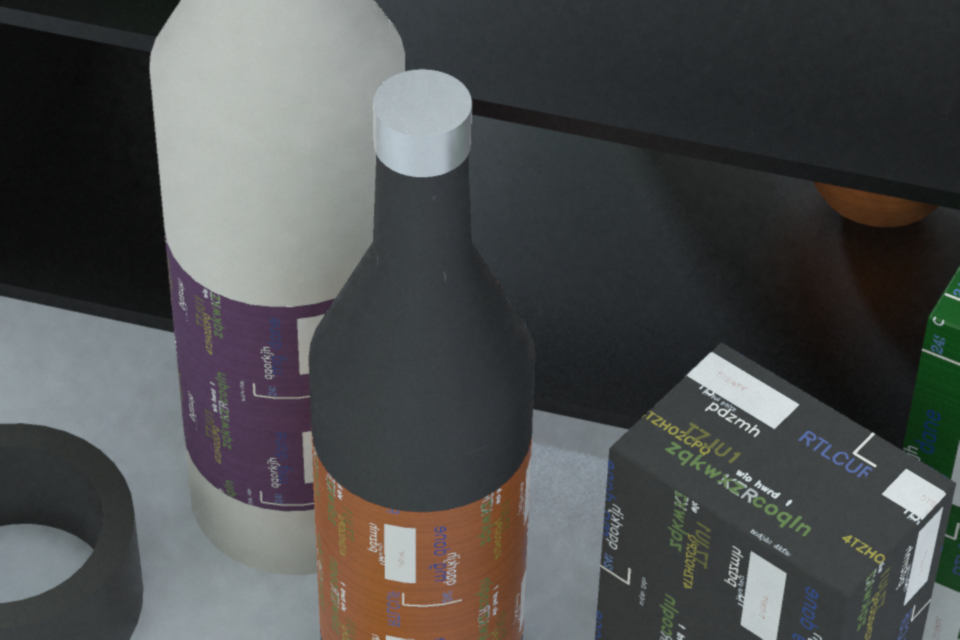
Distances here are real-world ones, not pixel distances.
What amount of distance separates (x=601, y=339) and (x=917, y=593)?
10.17 inches

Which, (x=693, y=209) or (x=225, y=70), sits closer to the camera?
(x=225, y=70)

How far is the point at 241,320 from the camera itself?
1.006 metres

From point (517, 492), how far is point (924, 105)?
0.227 metres

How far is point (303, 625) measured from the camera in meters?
1.095

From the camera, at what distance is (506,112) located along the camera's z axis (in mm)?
1054

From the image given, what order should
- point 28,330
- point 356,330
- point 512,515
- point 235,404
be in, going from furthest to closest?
point 28,330 → point 235,404 → point 512,515 → point 356,330

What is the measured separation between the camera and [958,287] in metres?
0.963

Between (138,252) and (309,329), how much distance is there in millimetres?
230

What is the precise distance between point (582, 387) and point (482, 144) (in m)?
0.151

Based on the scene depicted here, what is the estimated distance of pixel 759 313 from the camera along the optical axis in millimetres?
1200

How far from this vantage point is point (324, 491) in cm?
96.4

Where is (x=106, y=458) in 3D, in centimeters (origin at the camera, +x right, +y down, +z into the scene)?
(-14.4, 5.4, 108.8)

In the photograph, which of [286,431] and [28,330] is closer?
[286,431]

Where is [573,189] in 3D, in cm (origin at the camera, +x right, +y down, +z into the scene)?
(4.2, -5.8, 125.0)

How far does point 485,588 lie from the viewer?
3.230ft

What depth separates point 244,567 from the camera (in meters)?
1.113

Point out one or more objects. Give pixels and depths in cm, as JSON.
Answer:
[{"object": "bottle", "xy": [421, 401], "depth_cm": 90.9}]
